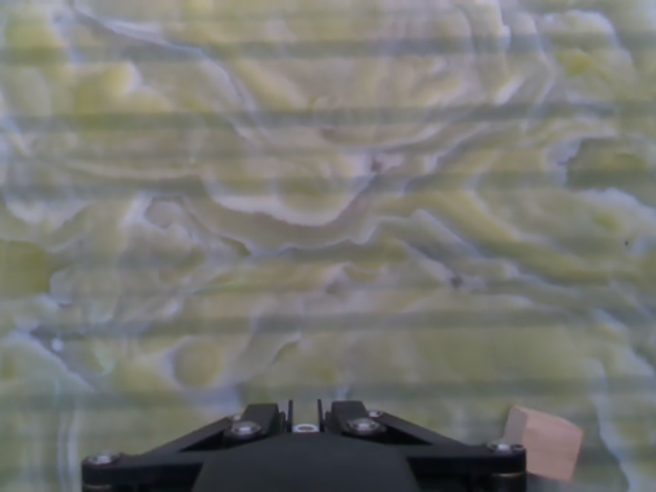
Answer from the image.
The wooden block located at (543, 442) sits 32.3 centimetres from the camera.
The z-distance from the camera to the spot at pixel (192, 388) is 34.8 centimetres.
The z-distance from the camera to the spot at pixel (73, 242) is 34.7 centimetres.
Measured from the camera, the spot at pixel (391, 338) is 35.2 centimetres away.
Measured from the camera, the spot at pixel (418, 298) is 35.2 centimetres away.
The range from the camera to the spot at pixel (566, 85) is 35.6 centimetres.
